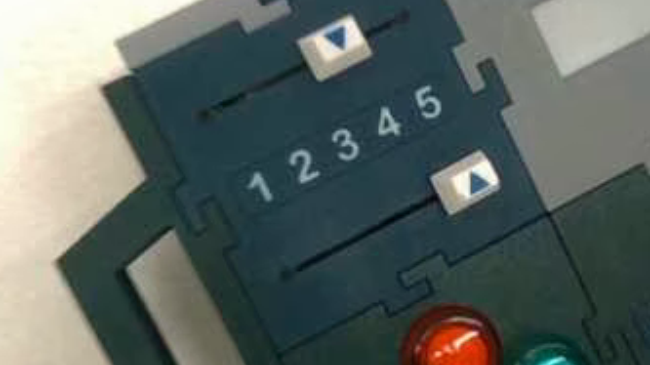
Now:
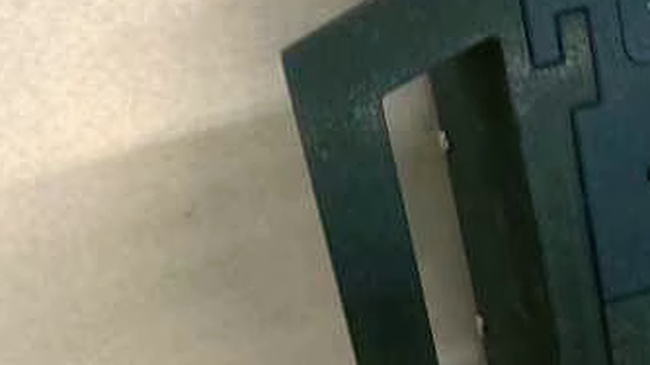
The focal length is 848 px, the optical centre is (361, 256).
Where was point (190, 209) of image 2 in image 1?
out of view
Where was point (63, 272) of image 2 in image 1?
out of view
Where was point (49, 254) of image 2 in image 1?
out of view
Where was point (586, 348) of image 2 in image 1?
out of view
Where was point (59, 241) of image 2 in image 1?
out of view
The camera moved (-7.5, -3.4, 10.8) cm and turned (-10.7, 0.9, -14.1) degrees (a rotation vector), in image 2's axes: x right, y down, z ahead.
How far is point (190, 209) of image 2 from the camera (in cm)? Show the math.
Same point in image 1: out of view, so can't triangulate
Depth ≈ 23.4 cm
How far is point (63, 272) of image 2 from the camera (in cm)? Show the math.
Same point in image 1: out of view, so can't triangulate
Depth ≈ 23.5 cm
